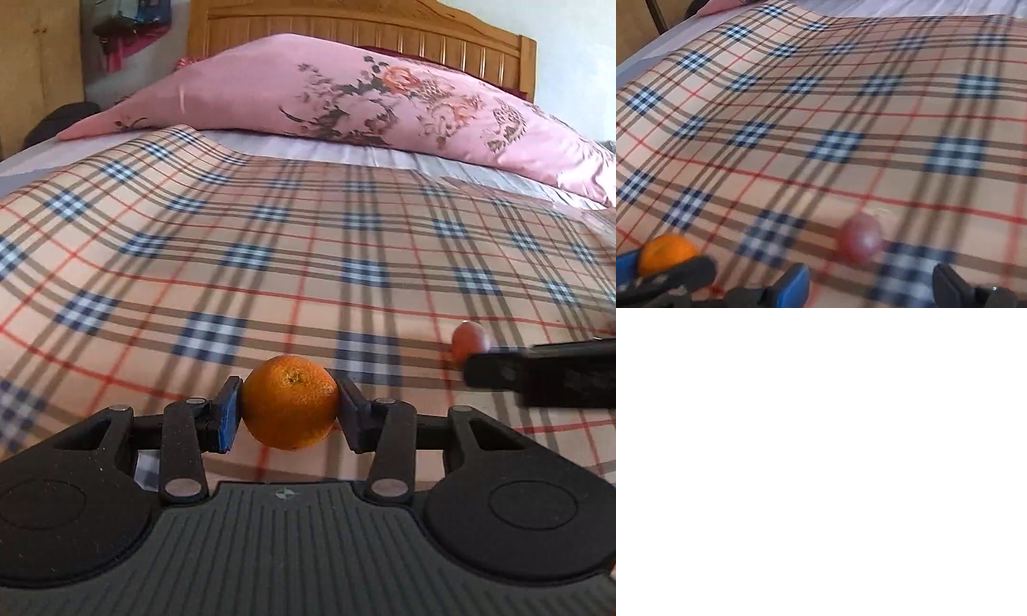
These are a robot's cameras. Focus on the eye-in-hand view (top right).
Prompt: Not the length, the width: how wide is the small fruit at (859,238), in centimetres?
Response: About 3.2 cm

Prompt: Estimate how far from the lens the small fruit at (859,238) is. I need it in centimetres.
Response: About 20.1 cm

